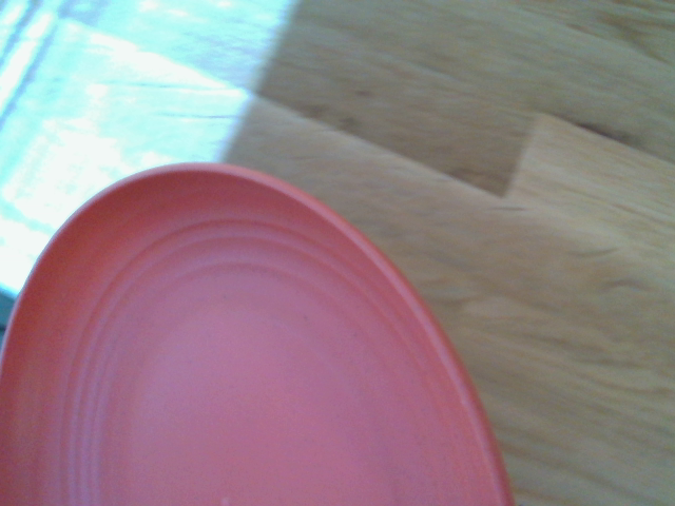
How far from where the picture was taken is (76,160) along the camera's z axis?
1.038 feet

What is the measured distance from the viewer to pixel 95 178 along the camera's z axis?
31.3 cm

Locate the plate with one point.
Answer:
(233,370)

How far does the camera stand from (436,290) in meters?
0.289

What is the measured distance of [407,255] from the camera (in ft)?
0.963

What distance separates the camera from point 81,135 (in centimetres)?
31.9

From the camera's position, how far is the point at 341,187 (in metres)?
0.303
